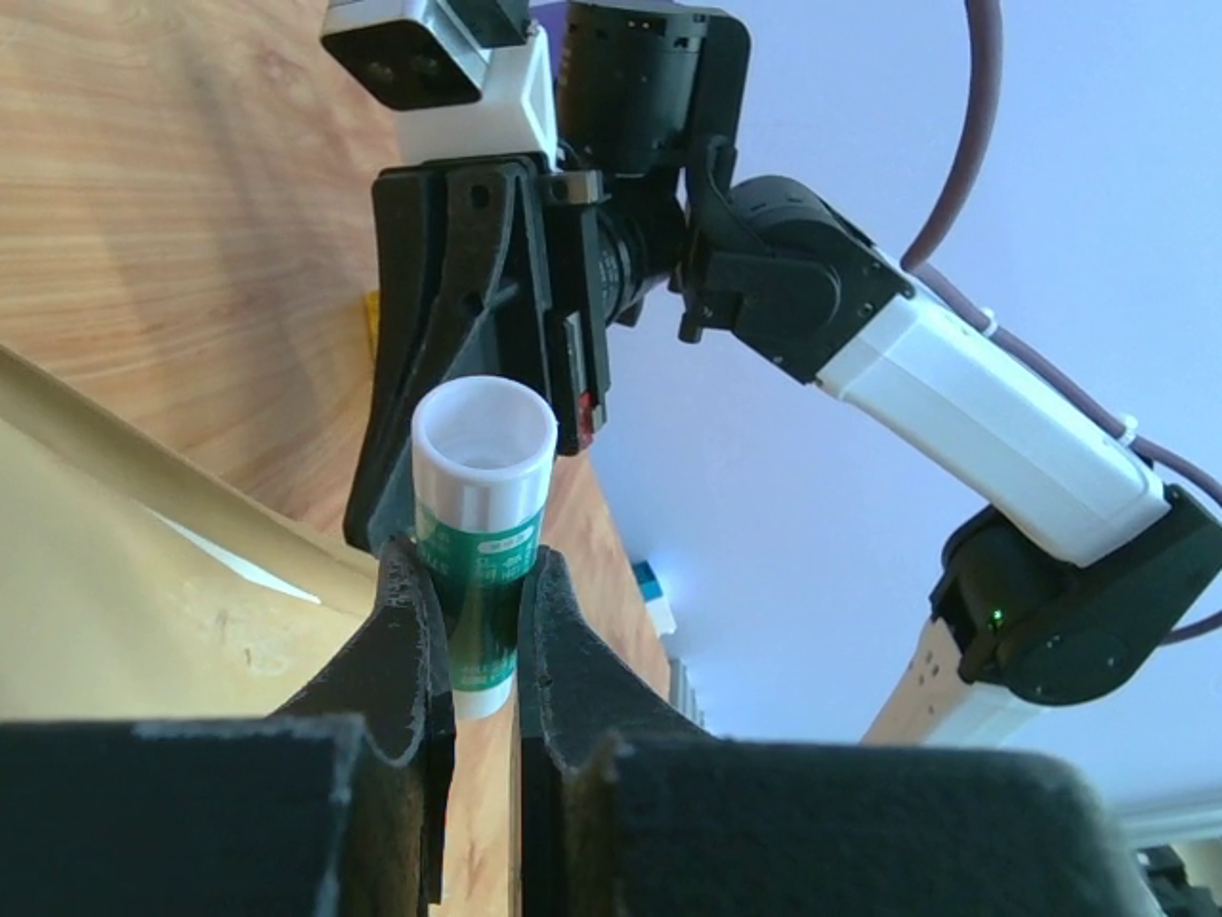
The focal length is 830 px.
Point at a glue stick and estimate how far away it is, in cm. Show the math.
Position in the image: (484, 421)
Edges: (417, 538), (536, 555)
Apparent size = sqrt((536 - 417)^2 + (555 - 538)^2) = 120 px
Actual size: about 1.8 cm
Depth = focal length * actual size / apparent size = 830 * 1.8 / 120 = 12.4 cm
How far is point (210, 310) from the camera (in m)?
0.287
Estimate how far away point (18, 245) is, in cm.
21.4
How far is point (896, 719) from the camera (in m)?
0.501
